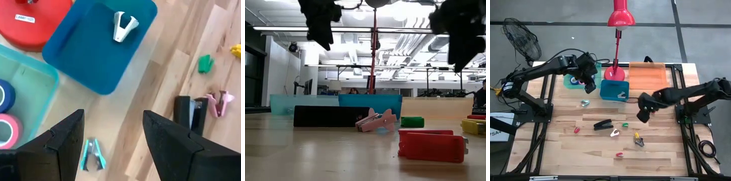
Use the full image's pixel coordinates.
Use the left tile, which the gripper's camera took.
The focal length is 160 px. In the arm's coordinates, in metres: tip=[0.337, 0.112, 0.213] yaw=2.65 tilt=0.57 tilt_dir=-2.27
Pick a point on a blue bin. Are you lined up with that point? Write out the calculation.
Blue bin: at (89, 55)
Going straight down, the gripper lands at: (91, 123)
Gap right in the image ≈ -0.007 m
Gap up in the image ≈ 0.132 m
Image right, in the arm's axes = (cos(yaw), sin(yaw)) = (cos(2.65), sin(2.65)) = (-0.882, 0.472)
Image up, in the arm's axes = (-sin(yaw), cos(yaw)) = (-0.472, -0.882)
Move = gap right × image right + gap up × image up = -0.007 × (-0.882, 0.472) + 0.132 × (-0.472, -0.882) = (-0.056, -0.120) m
Goal = tip + move = (0.337, 0.112) + (-0.056, -0.120) = (0.281, -0.008) m
Length of the move = √((-0.056)² + (-0.120)²) = 0.132 m
Lined up (within 0.02 m)? 0.132 ≥ 0.02, so no
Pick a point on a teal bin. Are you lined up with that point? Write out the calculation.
Teal bin: at (41, 75)
Going straight down, the gripper lands at: (91, 123)
Gap right in the image ≈ -0.096 m
Gap up in the image ≈ 0.089 m
Image right, in the arm's axes = (cos(yaw), sin(yaw)) = (cos(2.65), sin(2.65)) = (-0.882, 0.472)
Image up, in the arm's axes = (-sin(yaw), cos(yaw)) = (-0.472, -0.882)
Move = gap right × image right + gap up × image up = -0.096 × (-0.882, 0.472) + 0.089 × (-0.472, -0.882) = (0.043, -0.124) m
Goal = tip + move = (0.337, 0.112) + (0.043, -0.124) = (0.380, -0.012) m
Length of the move = √(0.043² + (-0.124)²) = 0.131 m
Lined up (within 0.02 m)? 0.131 ≥ 0.02, so no
